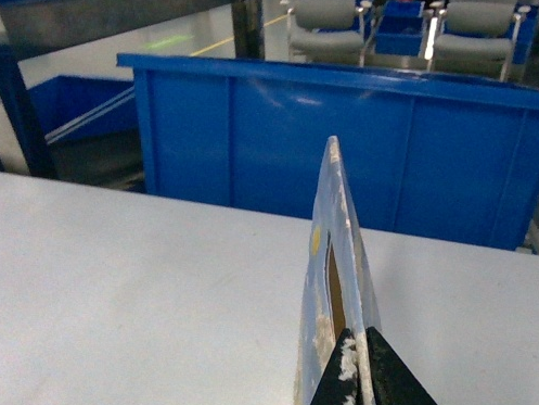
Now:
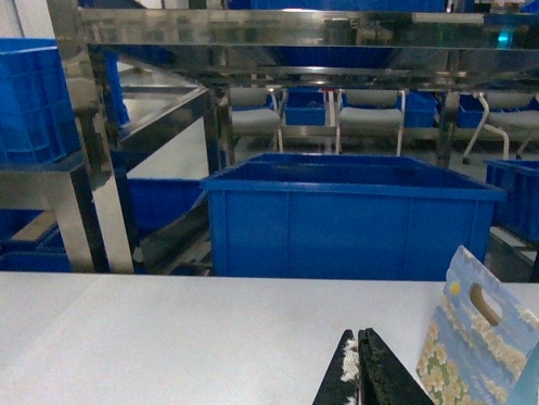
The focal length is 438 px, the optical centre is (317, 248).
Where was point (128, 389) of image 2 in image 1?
out of view
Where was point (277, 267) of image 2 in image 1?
[217, 190]
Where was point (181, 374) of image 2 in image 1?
out of view
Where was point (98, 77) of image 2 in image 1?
out of view
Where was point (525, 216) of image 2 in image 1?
out of view
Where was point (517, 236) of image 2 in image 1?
out of view
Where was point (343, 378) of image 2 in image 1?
on the gripper
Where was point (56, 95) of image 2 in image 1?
out of view
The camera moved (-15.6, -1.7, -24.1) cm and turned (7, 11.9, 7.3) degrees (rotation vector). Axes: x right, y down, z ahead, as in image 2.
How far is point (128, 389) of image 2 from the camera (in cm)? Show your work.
In image 1: out of view, so can't triangulate
Estimated depth ≈ 45.7 cm
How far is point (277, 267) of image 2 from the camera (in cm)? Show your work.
In image 1: (217, 190)
Lens distortion: small
Without the rotation = (217, 190) rotated by (-7, -11.9, -7.3) degrees = (113, 262)
Parallax in x = 113 − 277 = -164 px
Pixels from centre = 113 − 317 = -204 px
Depth = (focal length × move right − pixels from centre × move ahead) / parallax = (438 × (-15.6) − (-204) × (-24.1)) / (-164) = (-6832.8 − 4916.4) / (-164) = -11749.2 / (-164) = 71.6 cm
